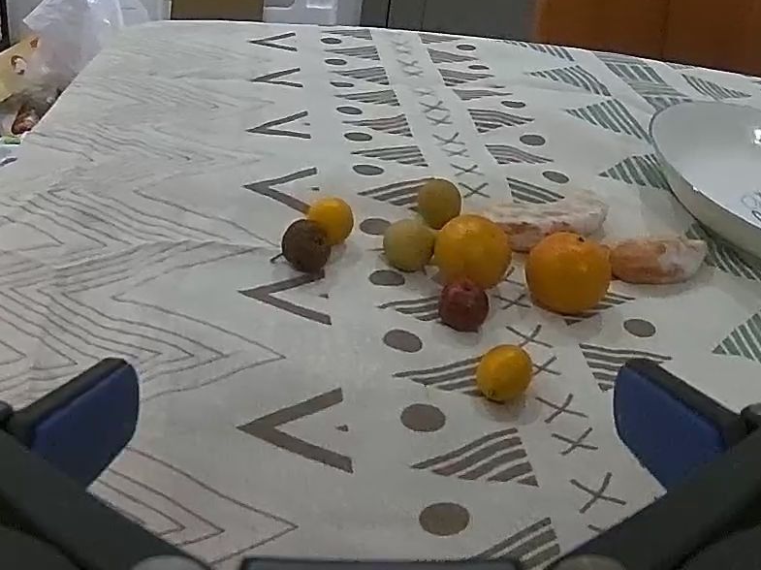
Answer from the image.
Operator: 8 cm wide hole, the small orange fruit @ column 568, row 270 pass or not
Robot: Yes
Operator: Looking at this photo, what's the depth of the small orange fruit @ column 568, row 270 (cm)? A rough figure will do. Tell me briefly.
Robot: The camera is 35 cm from the small orange fruit @ column 568, row 270.
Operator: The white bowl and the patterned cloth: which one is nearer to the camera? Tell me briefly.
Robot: Going with the patterned cloth.
